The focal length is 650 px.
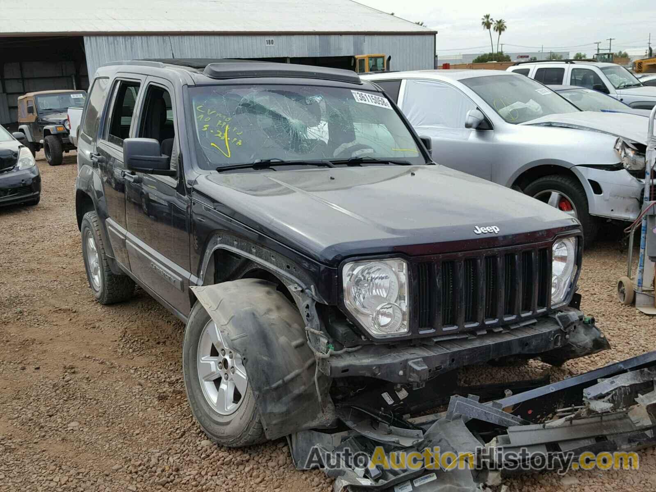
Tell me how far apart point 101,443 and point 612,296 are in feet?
13.6

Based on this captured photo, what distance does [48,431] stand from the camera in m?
3.49

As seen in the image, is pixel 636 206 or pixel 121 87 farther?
pixel 636 206

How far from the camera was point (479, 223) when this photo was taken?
2973mm

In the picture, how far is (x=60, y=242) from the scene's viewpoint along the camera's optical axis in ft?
26.6

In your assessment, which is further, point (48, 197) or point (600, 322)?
point (48, 197)

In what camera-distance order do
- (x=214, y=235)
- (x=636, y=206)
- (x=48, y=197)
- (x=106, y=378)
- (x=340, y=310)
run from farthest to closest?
(x=48, y=197) > (x=636, y=206) > (x=106, y=378) > (x=214, y=235) > (x=340, y=310)

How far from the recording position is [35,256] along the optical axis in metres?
7.36

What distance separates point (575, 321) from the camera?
3170 millimetres

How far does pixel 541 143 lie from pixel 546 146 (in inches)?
2.9

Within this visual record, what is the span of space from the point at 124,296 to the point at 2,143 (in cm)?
658

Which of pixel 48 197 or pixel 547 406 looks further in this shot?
pixel 48 197

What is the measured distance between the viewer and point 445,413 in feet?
9.90

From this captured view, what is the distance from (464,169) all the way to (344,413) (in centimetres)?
467

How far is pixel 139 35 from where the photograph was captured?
2639 cm

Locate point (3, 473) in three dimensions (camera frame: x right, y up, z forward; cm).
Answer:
(-157, -110, 312)

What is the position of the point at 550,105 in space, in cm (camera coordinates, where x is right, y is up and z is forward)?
(255, 161, 741)

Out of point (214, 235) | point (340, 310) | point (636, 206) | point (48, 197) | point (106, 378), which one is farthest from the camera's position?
point (48, 197)

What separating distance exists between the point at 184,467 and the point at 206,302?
817 mm

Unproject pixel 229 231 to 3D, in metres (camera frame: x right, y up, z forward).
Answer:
(-0.50, 0.07, 3.27)

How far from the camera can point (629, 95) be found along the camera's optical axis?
12750 mm

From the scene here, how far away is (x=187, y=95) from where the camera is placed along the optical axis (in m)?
3.89

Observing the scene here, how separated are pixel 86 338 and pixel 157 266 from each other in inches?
45.9
